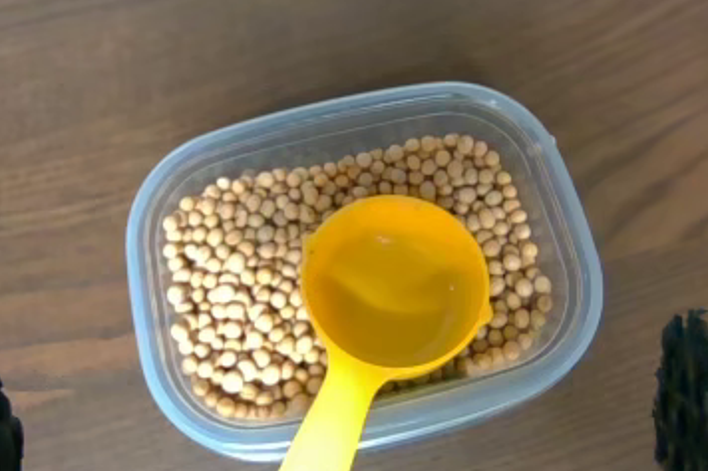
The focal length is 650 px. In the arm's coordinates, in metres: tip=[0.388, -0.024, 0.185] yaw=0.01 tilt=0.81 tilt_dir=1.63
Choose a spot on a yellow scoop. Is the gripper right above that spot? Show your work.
Yellow scoop: at (394, 283)
Spot straight below the gripper: (329, 432)
Error right in the image ≈ 0.024 m
Error up in the image ≈ 0.052 m
Image right, in the arm's axes = (cos(yaw), sin(yaw)) = (cos(0.01), sin(0.01)) = (1.000, 0.010)
Image up, in the arm's axes = (-sin(yaw), cos(yaw)) = (-0.010, 1.000)
Move = error right * image right + error up * image up = 0.024 * (1.000, 0.010) + 0.052 * (-0.010, 1.000) = (0.023, 0.052) m
New position = tip + move = (0.388, -0.024) + (0.023, 0.052) = (0.411, 0.028) m
Length of the move = sqrt(0.023^2 + 0.052^2) = 0.057 m
Lined up (within 0.02 m)? 0.057 >= 0.02, so no
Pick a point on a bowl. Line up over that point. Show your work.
Bowl: at (307, 136)
Spot straight below the gripper: (329, 432)
Error right in the image ≈ -0.008 m
Error up in the image ≈ 0.107 m
Image right, in the arm's axes = (cos(yaw), sin(yaw)) = (cos(0.01), sin(0.01)) = (1.000, 0.010)
Image up, in the arm's axes = (-sin(yaw), cos(yaw)) = (-0.010, 1.000)
Move = error right * image right + error up * image up = -0.008 * (1.000, 0.010) + 0.107 * (-0.010, 1.000) = (-0.009, 0.107) m
New position = tip + move = (0.388, -0.024) + (-0.009, 0.107) = (0.379, 0.083) m
Length of the move = sqrt((-0.009)^2 + 0.107^2) = 0.107 m
Lined up already (within 0.02 m)? 0.107 >= 0.02, so no
